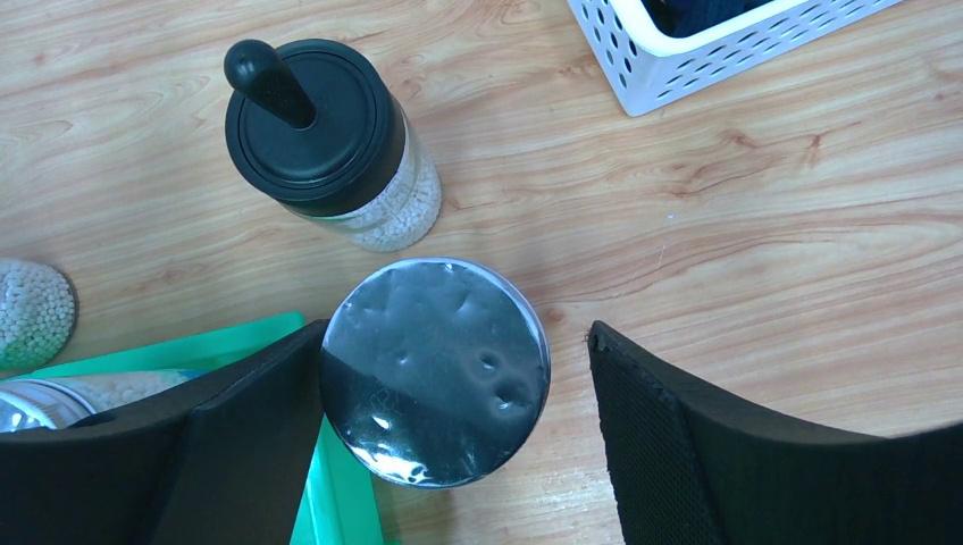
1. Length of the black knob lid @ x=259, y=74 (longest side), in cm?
About 3.3 cm
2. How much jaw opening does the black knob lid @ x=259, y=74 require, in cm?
About 1.5 cm
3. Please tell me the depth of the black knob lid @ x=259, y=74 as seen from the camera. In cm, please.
About 13.7 cm
